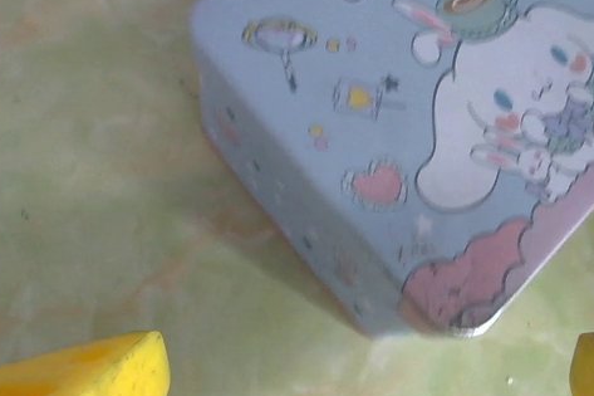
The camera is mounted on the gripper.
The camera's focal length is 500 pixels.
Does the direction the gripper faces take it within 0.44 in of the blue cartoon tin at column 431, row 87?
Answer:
Nope
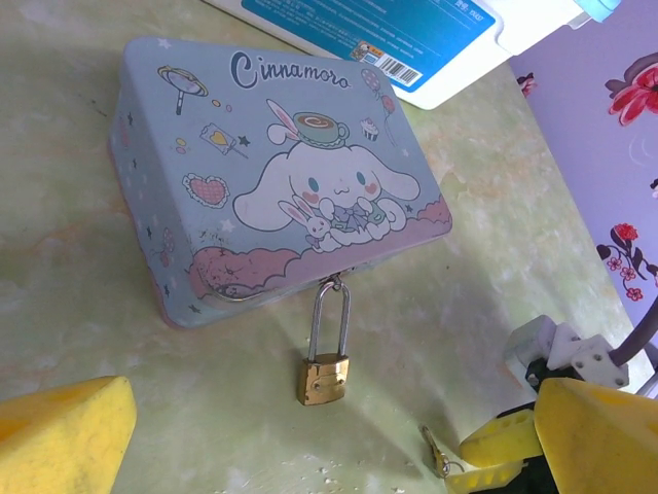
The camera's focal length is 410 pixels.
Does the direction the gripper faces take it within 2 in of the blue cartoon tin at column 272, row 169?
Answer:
Yep
